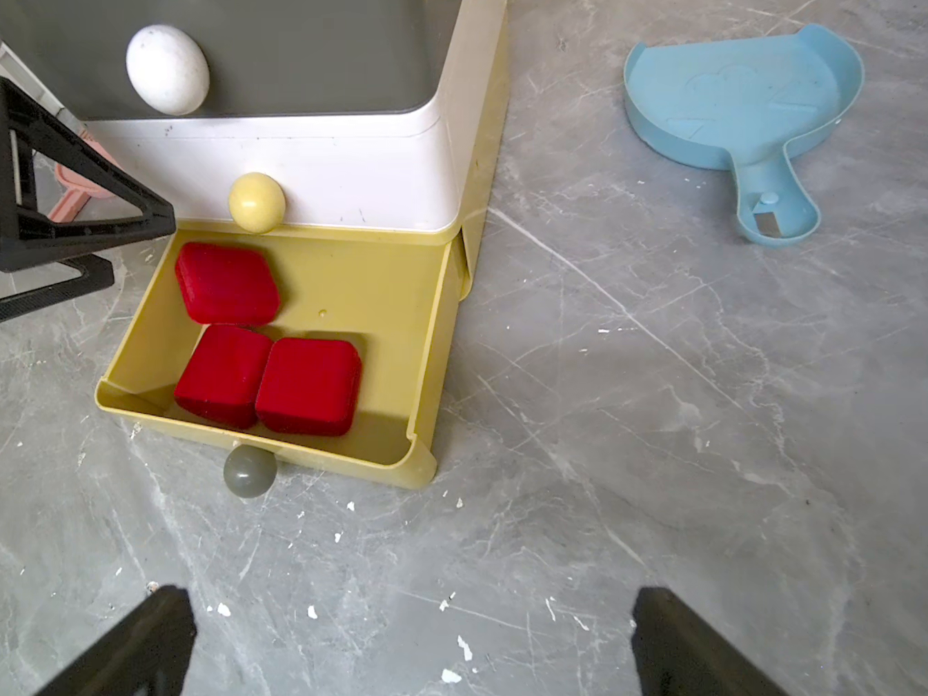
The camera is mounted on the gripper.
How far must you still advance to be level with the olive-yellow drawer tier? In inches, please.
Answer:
9.9 in
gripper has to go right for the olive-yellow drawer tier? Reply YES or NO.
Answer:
NO
